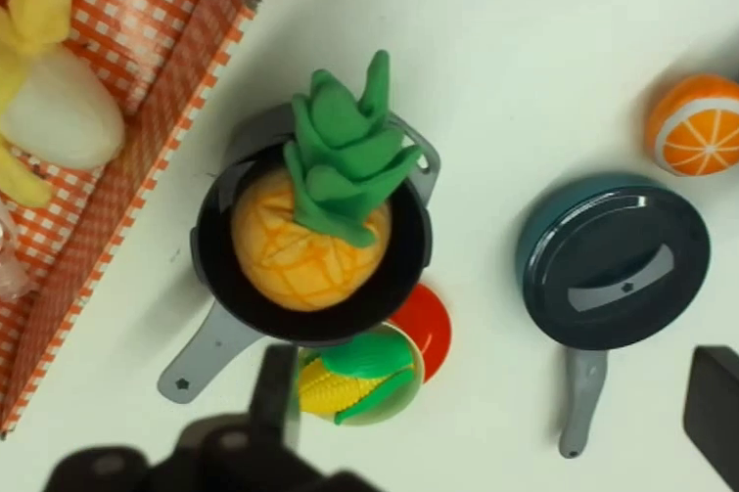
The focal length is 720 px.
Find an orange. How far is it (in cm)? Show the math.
Location: (704, 125)
Edge pixels: (672, 91), (734, 164)
Size in pixels = √((734 - 672)² + (164 - 91)²) = 96 px
Real size ≈ 5.3 cm
Distance from the camera = focal length × real size / size in pixels = 720 × 5.3 / 96 = 39.8 cm
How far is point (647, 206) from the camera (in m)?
0.41
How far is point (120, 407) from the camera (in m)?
0.49
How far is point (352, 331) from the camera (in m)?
0.37
